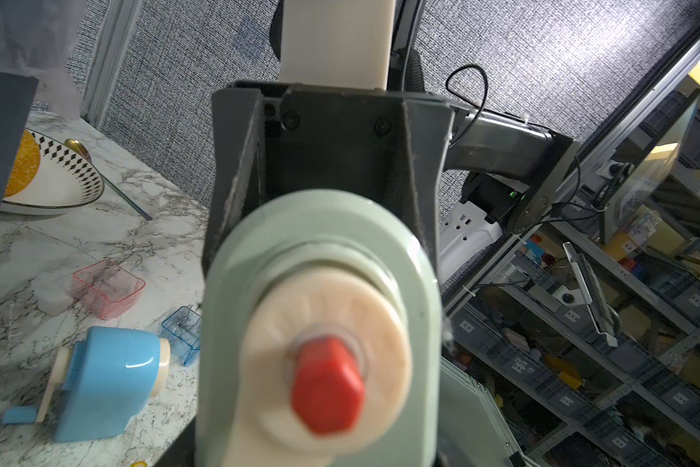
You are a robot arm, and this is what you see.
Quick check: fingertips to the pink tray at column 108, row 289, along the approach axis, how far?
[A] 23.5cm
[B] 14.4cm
[A]
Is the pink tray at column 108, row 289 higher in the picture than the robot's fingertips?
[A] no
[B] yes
[B]
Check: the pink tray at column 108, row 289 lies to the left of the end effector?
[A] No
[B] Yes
[B]
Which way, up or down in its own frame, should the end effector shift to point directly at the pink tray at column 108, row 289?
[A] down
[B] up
[A]
